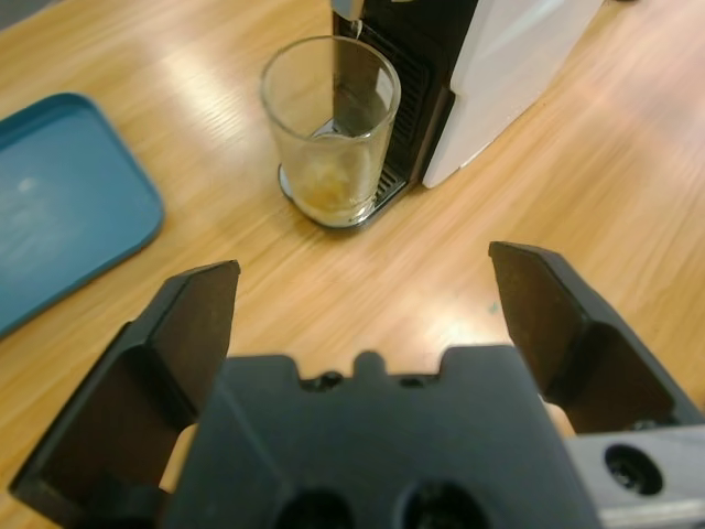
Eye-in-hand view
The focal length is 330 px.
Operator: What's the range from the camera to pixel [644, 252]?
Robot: Close to 0.281 m.
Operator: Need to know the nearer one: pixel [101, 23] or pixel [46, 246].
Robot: It looks like pixel [46, 246] is nearer.
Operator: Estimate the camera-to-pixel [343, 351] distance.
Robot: Roughly 0.232 m.
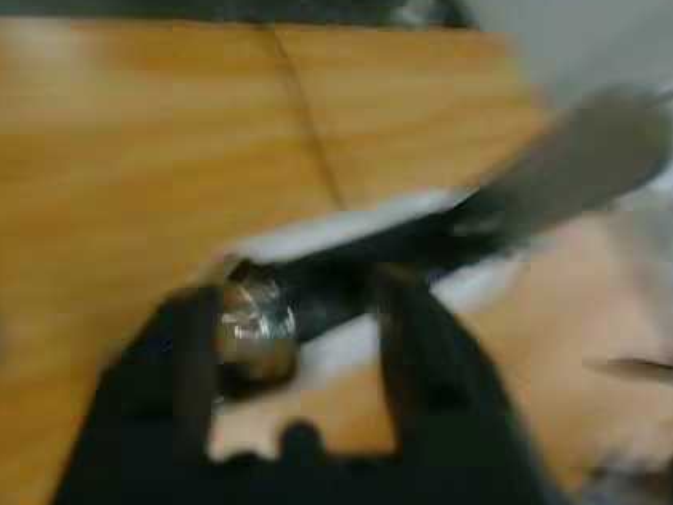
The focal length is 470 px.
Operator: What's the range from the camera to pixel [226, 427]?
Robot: Close to 0.422 m.
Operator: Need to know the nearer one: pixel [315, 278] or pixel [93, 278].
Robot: It looks like pixel [315, 278] is nearer.
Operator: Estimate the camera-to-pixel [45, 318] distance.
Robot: Roughly 0.367 m.
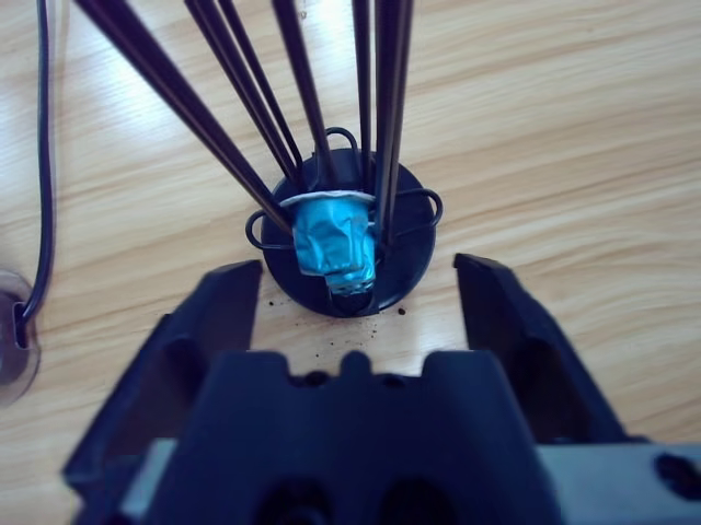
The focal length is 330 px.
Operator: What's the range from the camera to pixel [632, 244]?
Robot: Close to 0.203 m.
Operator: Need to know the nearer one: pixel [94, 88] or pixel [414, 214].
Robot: It looks like pixel [414, 214] is nearer.
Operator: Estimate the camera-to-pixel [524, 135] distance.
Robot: Roughly 0.218 m.
